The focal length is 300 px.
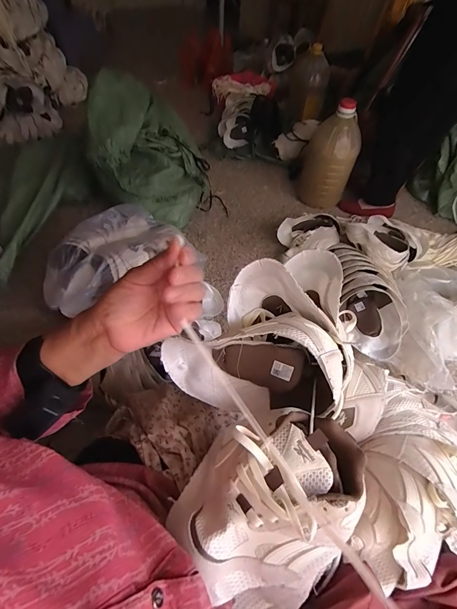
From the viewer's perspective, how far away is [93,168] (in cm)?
100.2

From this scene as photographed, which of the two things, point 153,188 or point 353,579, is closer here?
point 353,579

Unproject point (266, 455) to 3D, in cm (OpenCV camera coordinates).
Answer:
(3.8, 15.1, 30.2)

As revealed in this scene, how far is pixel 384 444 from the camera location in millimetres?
399

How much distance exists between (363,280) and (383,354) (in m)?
0.228

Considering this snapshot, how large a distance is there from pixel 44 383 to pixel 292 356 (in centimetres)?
26.6

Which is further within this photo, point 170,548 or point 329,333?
point 329,333

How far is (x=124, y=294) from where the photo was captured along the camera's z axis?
27.1 cm

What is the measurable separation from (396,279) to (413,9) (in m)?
1.235

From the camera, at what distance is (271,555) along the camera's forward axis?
278 mm

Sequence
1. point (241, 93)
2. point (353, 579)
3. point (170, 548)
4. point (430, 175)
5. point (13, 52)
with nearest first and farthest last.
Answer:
point (170, 548)
point (353, 579)
point (13, 52)
point (430, 175)
point (241, 93)

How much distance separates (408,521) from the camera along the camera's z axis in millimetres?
328

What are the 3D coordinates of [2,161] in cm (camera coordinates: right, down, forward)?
(-76.2, -48.2, 101.8)

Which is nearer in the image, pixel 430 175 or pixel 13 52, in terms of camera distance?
pixel 13 52

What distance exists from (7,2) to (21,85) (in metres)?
0.324

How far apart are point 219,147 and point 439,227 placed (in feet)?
3.504

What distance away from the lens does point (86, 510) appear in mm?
224

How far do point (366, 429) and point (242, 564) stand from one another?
23.1 centimetres

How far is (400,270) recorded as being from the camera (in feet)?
3.433

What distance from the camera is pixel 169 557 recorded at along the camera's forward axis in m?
0.252

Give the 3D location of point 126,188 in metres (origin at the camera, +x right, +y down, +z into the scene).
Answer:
(-0.354, -0.402, 1.049)

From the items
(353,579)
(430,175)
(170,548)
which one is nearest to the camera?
(170,548)

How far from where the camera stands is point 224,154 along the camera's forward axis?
144.9 cm
